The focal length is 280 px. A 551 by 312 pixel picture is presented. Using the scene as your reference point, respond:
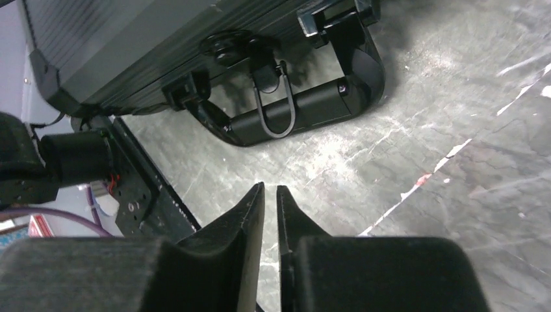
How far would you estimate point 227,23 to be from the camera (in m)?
0.135

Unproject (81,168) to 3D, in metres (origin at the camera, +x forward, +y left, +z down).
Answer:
(0.312, 0.222, 0.016)

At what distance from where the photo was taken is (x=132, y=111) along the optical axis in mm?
253

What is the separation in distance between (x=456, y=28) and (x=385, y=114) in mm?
56

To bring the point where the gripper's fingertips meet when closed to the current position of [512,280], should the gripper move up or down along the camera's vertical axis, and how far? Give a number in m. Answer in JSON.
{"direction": "down", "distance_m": 0.047}

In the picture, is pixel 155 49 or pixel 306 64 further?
pixel 306 64

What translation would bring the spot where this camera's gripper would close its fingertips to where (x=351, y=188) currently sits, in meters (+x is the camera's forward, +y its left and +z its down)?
(0.040, -0.054, 0.004)

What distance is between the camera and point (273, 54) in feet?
0.594

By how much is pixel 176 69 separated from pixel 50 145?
0.219 meters

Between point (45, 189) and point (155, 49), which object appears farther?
point (45, 189)

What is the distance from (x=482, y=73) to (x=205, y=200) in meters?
0.239

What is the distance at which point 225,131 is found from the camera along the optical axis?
21.3cm

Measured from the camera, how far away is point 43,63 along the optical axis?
19.8 cm

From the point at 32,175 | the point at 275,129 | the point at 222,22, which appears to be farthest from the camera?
the point at 32,175

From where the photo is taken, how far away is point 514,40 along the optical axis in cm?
13.2

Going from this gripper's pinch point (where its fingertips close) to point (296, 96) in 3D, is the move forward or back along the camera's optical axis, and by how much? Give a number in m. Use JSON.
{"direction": "forward", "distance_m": 0.029}

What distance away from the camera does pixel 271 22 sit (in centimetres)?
14.5

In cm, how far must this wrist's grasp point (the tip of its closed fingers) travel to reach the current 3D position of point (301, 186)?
6.6

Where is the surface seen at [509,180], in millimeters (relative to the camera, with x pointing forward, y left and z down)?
(141, -116, 13)

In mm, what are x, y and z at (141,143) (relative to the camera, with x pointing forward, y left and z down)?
(327, 161, -12)

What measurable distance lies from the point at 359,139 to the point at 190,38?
0.115m

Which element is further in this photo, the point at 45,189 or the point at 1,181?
the point at 45,189

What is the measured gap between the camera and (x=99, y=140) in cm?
33.2

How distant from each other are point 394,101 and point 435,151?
0.037 metres

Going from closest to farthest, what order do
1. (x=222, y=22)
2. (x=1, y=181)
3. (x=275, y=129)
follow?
(x=222, y=22) < (x=275, y=129) < (x=1, y=181)

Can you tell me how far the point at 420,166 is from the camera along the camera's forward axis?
164 mm

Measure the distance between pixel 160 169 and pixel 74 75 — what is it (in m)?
0.152
